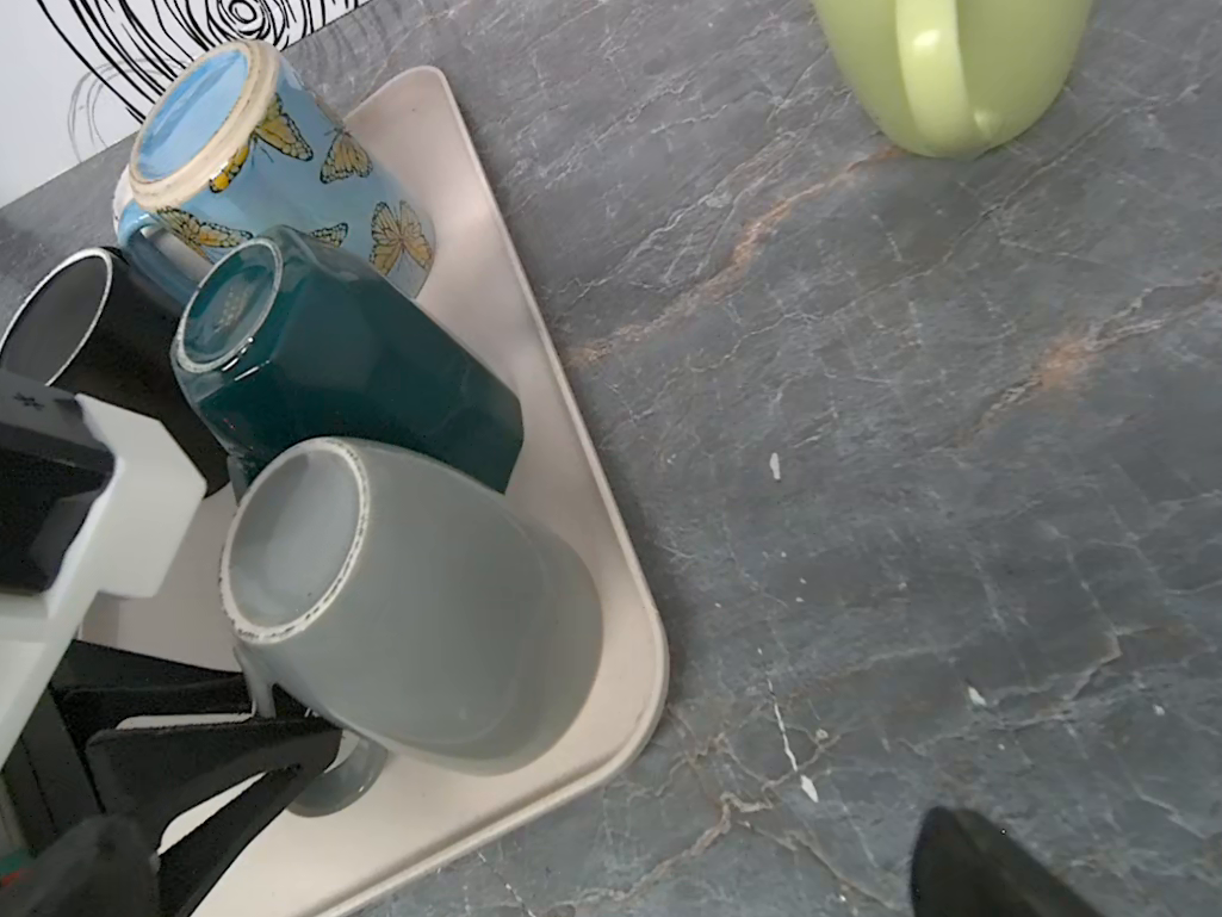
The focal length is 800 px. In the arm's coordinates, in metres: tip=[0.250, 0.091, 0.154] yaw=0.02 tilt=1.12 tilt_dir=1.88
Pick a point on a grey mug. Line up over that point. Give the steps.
Grey mug: at (411, 601)
Going straight down, the gripper lands at: (821, 902)
Error right in the picture ≈ -0.070 m
Error up in the picture ≈ 0.060 m
Picture right, in the arm's axes = (cos(yaw), sin(yaw)) = (cos(0.02), sin(0.02)) = (1.000, 0.020)
Picture up, in the arm's axes = (-sin(yaw), cos(yaw)) = (-0.020, 1.000)
Move = error right × picture right + error up × picture up = -0.070 × (1.000, 0.020) + 0.060 × (-0.020, 1.000) = (-0.071, 0.059) m
Target = tip + move = (0.250, 0.091) + (-0.071, 0.059) = (0.179, 0.150) m
Length of the move = √((-0.071)² + 0.059²) = 0.092 m
Lined up before the move (within 0.02 m)? 0.092 ≥ 0.02, so no
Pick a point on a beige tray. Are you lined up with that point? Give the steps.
Beige tray: at (510, 286)
Going straight down, the gripper lands at: (821, 902)
Error right in the picture ≈ -0.089 m
Error up in the picture ≈ 0.223 m
Picture right, in the arm's axes = (cos(yaw), sin(yaw)) = (cos(0.02), sin(0.02)) = (1.000, 0.020)
Picture up, in the arm's axes = (-sin(yaw), cos(yaw)) = (-0.020, 1.000)
Move = error right × picture right + error up × picture up = -0.089 × (1.000, 0.020) + 0.223 × (-0.020, 1.000) = (-0.093, 0.221) m
Target = tip + move = (0.250, 0.091) + (-0.093, 0.221) = (0.157, 0.312) m
Length of the move = √((-0.093)² + 0.221²) = 0.240 m
Lined up (within 0.02 m)? 0.240 ≥ 0.02, so no
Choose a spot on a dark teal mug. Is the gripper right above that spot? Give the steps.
Dark teal mug: at (352, 360)
Going straight down, the gripper lands at: (821, 902)
Error right in the picture ≈ -0.090 m
Error up in the picture ≈ 0.133 m
Picture right, in the arm's axes = (cos(yaw), sin(yaw)) = (cos(0.02), sin(0.02)) = (1.000, 0.020)
Picture up, in the arm's axes = (-sin(yaw), cos(yaw)) = (-0.020, 1.000)
Move = error right × picture right + error up × picture up = -0.090 × (1.000, 0.020) + 0.133 × (-0.020, 1.000) = (-0.093, 0.131) m
Target = tip + move = (0.250, 0.091) + (-0.093, 0.131) = (0.157, 0.222) m
Length of the move = √((-0.093)² + 0.131²) = 0.161 m
Lined up (within 0.02 m)? 0.161 ≥ 0.02, so no
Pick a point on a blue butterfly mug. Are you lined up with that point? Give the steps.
Blue butterfly mug: at (262, 169)
Going straight down, the gripper lands at: (821, 902)
Error right in the picture ≈ -0.145 m
Error up in the picture ≈ 0.236 m
Picture right, in the arm's axes = (cos(yaw), sin(yaw)) = (cos(0.02), sin(0.02)) = (1.000, 0.020)
Picture up, in the arm's axes = (-sin(yaw), cos(yaw)) = (-0.020, 1.000)
Move = error right × picture right + error up × picture up = -0.145 × (1.000, 0.020) + 0.236 × (-0.020, 1.000) = (-0.150, 0.233) m
Target = tip + move = (0.250, 0.091) + (-0.150, 0.233) = (0.100, 0.324) m
Length of the move = √((-0.150)² + 0.233²) = 0.277 m
Lined up (within 0.02 m)? 0.277 ≥ 0.02, so no
